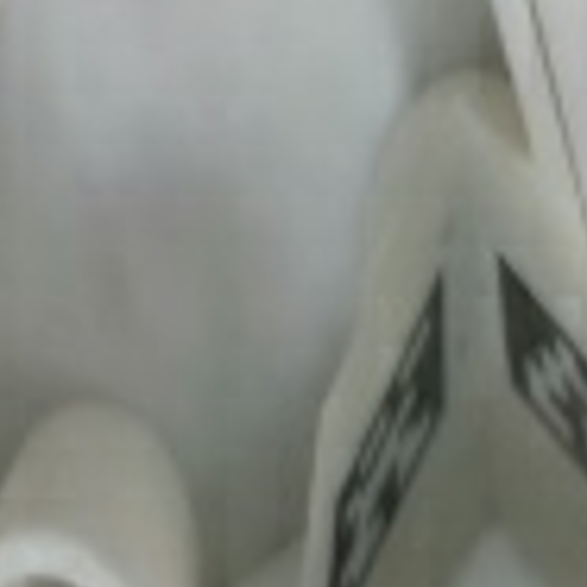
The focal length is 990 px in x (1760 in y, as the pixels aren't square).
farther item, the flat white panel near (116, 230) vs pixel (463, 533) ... the flat white panel near (116, 230)
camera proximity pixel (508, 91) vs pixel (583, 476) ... pixel (583, 476)
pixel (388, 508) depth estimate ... 9 cm
